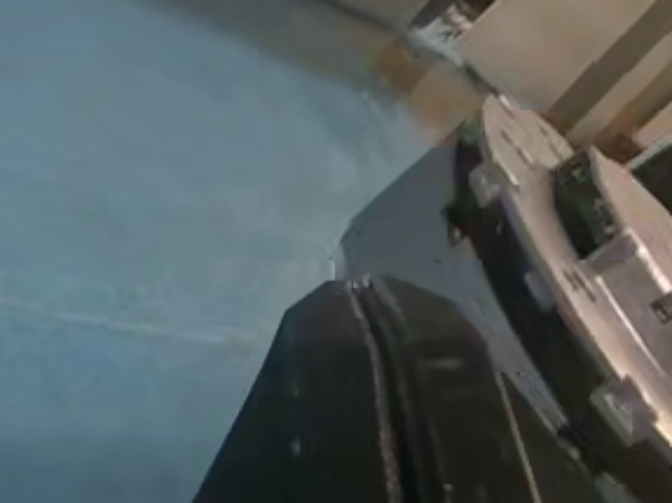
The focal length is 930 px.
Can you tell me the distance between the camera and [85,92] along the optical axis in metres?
0.354

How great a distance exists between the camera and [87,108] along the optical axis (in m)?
0.345

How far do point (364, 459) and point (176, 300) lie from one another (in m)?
0.228

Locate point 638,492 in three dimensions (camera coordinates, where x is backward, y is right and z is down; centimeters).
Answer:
(-10.8, 3.4, 2.8)

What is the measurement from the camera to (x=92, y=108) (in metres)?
0.348

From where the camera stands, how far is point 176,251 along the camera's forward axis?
31.2 cm

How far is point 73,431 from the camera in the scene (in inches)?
8.43

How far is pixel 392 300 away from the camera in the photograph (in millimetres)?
86

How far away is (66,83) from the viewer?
348mm

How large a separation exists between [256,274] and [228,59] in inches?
8.17

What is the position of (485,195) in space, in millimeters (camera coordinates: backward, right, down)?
(-124, 20, -7)

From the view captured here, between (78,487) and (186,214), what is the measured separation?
150mm

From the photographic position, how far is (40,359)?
0.735 feet

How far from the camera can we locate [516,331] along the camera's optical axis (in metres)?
0.115

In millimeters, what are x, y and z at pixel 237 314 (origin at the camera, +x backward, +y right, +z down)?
(-309, -33, 22)

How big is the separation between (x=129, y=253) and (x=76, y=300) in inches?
1.57
